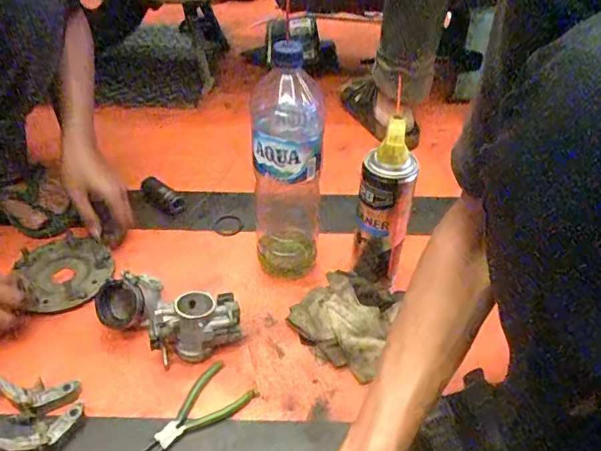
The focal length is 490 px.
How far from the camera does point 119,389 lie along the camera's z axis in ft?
1.81

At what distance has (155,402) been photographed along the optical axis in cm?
54.7

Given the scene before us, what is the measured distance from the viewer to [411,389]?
0.37 metres

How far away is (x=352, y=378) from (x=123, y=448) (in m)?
0.26

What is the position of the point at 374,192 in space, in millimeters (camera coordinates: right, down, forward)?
(85, -38, 562)

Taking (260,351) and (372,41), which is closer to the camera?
(260,351)

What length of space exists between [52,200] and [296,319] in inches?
18.33

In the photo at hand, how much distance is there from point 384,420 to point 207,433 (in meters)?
0.24

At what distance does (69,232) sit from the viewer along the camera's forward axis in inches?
29.55

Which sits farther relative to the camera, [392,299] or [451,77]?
[451,77]

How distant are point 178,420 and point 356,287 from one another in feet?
0.85

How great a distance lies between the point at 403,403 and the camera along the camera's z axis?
369 millimetres

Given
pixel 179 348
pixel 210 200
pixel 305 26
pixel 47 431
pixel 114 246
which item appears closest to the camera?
pixel 47 431

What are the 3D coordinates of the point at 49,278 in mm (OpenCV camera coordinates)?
(-360, 76, 701)

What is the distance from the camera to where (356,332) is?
0.58 m

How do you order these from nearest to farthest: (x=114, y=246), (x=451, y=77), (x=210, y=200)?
(x=114, y=246)
(x=210, y=200)
(x=451, y=77)

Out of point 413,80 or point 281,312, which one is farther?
point 413,80

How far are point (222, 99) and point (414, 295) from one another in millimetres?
864

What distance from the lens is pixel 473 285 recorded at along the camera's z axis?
0.41 m

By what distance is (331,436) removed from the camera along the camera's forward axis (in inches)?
20.64

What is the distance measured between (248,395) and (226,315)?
95 mm

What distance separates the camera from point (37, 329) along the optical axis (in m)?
0.60

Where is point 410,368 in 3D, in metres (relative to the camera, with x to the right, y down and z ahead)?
(0.086, 0.113, 0.384)
